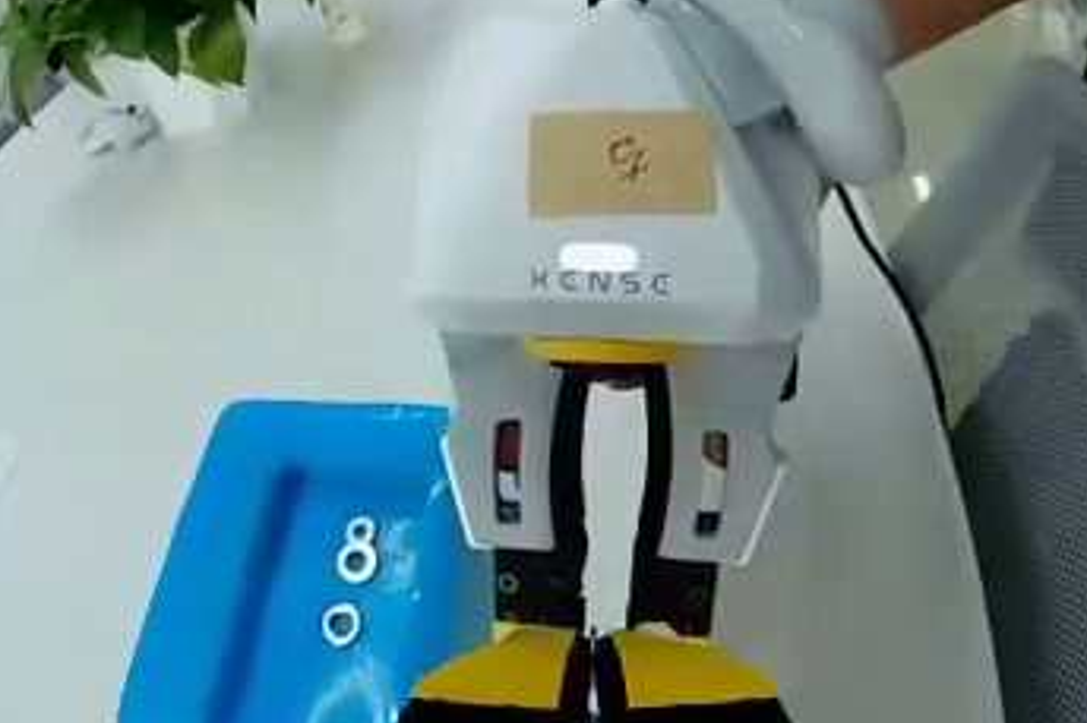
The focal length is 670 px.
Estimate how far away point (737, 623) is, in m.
0.249
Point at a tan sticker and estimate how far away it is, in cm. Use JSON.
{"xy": [592, 162], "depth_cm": 8.8}
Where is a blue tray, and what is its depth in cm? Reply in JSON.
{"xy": [241, 693], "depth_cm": 23.1}
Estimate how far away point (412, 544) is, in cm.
28.1
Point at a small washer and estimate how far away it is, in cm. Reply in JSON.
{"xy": [339, 620], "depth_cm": 25.7}
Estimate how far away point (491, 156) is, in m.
0.091
